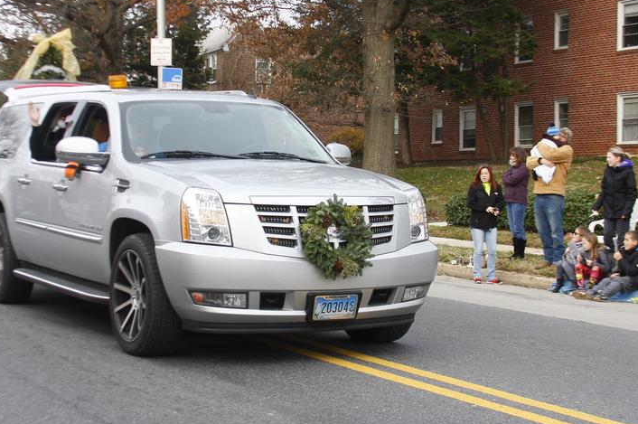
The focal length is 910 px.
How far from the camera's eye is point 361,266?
631cm

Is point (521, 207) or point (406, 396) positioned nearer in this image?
point (406, 396)

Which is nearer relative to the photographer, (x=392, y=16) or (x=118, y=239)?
(x=118, y=239)

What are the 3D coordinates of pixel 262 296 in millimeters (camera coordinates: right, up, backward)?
(-381, -565, -6174)

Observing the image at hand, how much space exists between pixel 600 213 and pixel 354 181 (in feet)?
24.7

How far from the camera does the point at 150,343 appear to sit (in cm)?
652

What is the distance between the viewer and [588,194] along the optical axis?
56.0ft

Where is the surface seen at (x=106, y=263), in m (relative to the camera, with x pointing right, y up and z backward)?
(-1.65, -0.40, -7.09)

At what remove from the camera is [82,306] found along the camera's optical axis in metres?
9.32

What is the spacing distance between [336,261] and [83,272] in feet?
8.06

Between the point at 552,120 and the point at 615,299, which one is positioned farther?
the point at 552,120

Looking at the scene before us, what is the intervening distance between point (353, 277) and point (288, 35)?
1977 centimetres

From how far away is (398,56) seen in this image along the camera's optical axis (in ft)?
108

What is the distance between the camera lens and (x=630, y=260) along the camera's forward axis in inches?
451

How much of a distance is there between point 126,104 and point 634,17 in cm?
2622

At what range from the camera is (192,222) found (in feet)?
20.2

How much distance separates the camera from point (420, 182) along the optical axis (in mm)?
27905

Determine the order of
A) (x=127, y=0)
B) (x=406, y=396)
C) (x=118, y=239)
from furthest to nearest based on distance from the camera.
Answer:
(x=127, y=0) > (x=118, y=239) > (x=406, y=396)

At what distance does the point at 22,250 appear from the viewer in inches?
341

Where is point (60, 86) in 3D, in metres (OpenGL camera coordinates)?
(-3.27, 1.59, -11.47)

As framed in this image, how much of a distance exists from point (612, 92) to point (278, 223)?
27046 millimetres

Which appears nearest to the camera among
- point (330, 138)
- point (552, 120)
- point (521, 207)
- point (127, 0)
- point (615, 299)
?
point (615, 299)

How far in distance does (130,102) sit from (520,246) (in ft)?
27.0
